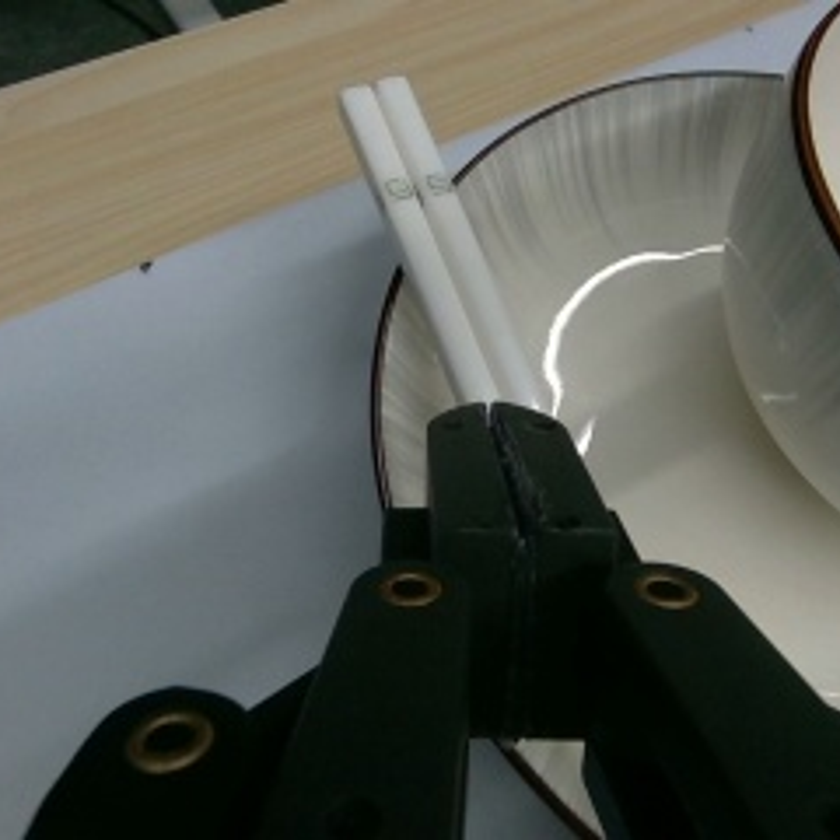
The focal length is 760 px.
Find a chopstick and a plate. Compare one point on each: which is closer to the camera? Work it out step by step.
Chopstick: pixel (488, 369), depth ≈ 12.1 cm
Plate: pixel (596, 194), depth ≈ 17.6 cm
Depths: 12.1 < 17.6
Closer: chopstick
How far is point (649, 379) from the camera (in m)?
0.17
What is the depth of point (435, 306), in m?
0.12
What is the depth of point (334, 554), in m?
0.15
